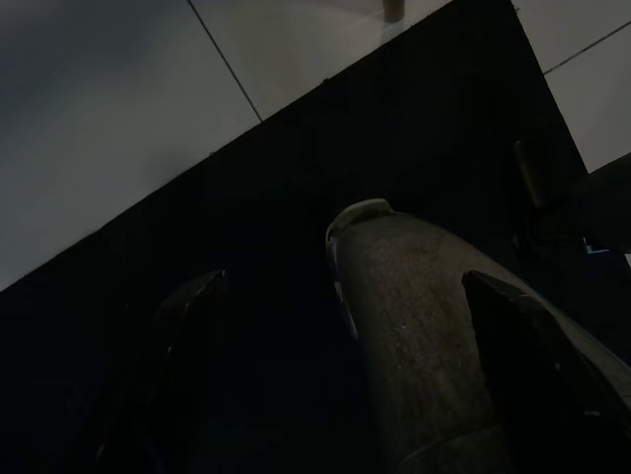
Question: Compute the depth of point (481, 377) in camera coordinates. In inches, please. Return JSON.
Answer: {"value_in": 4}

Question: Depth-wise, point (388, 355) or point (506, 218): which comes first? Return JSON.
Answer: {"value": "point (388, 355)"}

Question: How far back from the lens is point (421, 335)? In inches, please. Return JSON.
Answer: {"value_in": 4}

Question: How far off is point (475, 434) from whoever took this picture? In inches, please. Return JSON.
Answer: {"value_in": 4}

